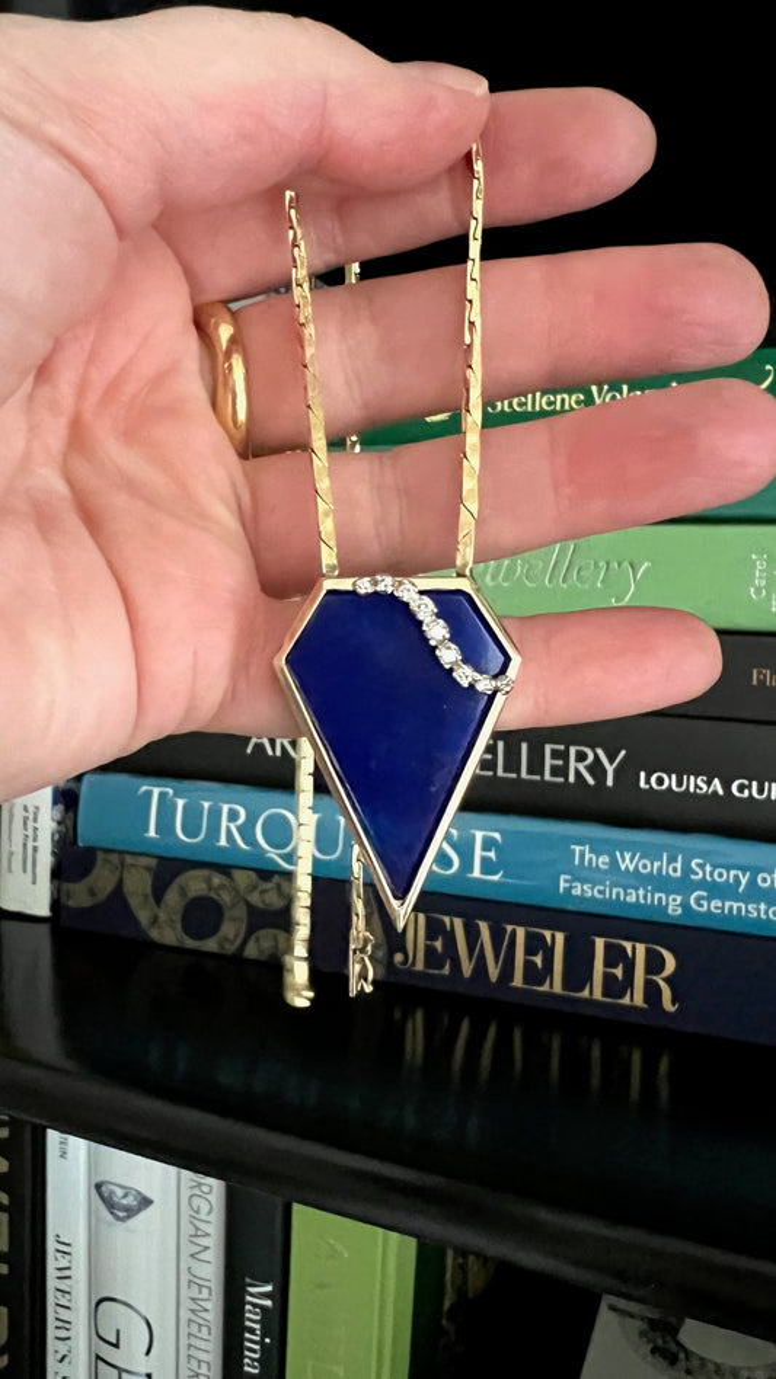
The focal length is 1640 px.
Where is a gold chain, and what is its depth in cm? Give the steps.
Pixel: (470, 380)
Edges: (465, 572), (476, 144)
Size in pixels = sqrt((476 - 465)^2 + (572 - 144)^2) = 428 px
Real size: about 5.4 cm
Distance = focal length * real size / size in pixels = 1640 * 5.4 / 428 = 20.7 cm
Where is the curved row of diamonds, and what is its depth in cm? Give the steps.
Pixel: (434, 632)
Edges: (363, 575), (507, 693)
Size in pixels = sqrt((507 - 363)^2 + (693 - 575)^2) = 186 px
Real size: about 2.3 cm
Distance = focal length * real size / size in pixels = 1640 * 2.3 / 186 = 20.3 cm
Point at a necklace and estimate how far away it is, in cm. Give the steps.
Pixel: (392, 668)
Edges: (363, 988), (473, 150)
Size in pixels = sqrt((473 - 363)^2 + (988 - 150)^2) = 845 px
Real size: about 10.5 cm
Distance = focal length * real size / size in pixels = 1640 * 10.5 / 845 = 20.4 cm
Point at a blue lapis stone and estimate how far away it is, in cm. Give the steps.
Pixel: (393, 713)
Edges: (382, 594), (408, 893)
Size in pixels = sqrt((408 - 382)^2 + (893 - 594)^2) = 300 px
Real size: about 3.7 cm
Distance = focal length * real size / size in pixels = 1640 * 3.7 / 300 = 20.2 cm
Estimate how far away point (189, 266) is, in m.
0.22
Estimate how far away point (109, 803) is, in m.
0.26
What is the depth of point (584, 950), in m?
0.24
